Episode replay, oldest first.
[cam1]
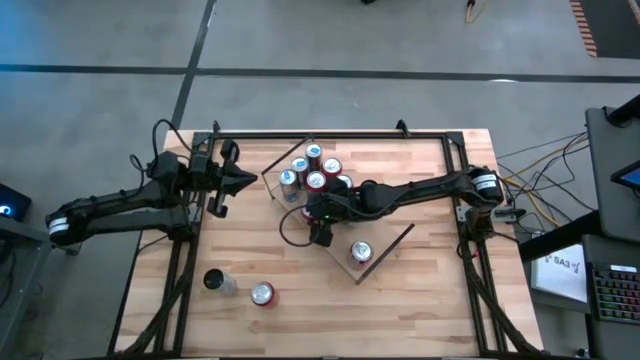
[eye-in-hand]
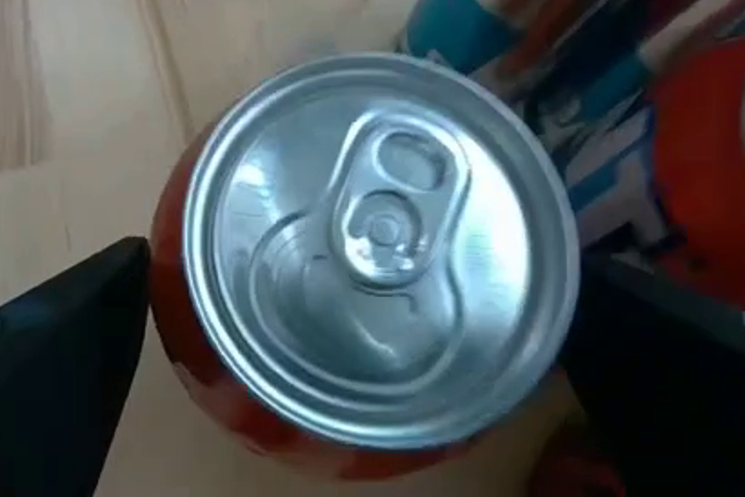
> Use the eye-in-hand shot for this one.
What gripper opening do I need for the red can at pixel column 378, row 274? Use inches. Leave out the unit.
2
